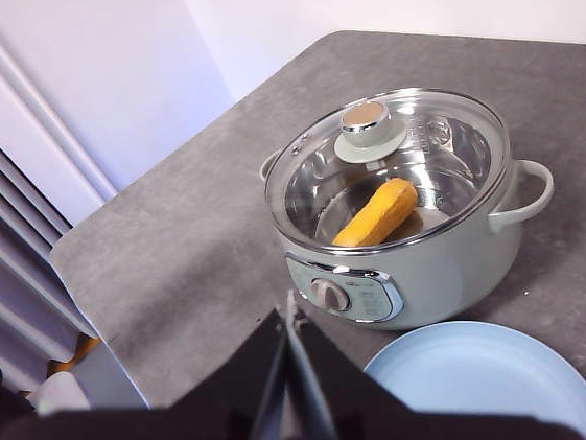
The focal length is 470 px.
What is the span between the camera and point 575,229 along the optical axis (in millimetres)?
493

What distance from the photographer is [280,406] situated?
0.11m

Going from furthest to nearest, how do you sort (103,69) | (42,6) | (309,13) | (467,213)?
(103,69) > (42,6) > (309,13) > (467,213)

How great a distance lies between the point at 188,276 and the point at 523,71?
579 mm

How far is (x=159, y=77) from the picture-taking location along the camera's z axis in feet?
4.96

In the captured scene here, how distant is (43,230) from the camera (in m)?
1.49

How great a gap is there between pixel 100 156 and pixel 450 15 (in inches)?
44.03

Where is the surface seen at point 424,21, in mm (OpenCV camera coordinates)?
(248, -375, 902)

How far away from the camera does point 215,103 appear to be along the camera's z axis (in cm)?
166.1

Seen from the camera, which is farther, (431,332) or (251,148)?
(251,148)

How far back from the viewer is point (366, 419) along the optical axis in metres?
0.06

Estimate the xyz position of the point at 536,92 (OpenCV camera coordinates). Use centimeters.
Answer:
(34.0, -17.8, 66.9)

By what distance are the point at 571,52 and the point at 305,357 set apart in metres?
0.78

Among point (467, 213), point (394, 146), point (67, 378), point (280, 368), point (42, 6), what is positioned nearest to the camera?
point (280, 368)

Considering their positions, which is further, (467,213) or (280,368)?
(467,213)

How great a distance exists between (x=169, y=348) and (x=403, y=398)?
29.4cm

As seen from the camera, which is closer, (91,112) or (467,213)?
(467,213)

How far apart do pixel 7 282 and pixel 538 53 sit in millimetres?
1581

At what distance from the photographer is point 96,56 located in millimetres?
1384

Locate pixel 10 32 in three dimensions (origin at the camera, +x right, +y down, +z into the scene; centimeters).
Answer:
(-74.3, -49.3, 124.5)

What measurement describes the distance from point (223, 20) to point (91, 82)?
43.1cm

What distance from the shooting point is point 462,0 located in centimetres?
81.6

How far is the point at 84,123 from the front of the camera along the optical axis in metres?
1.44
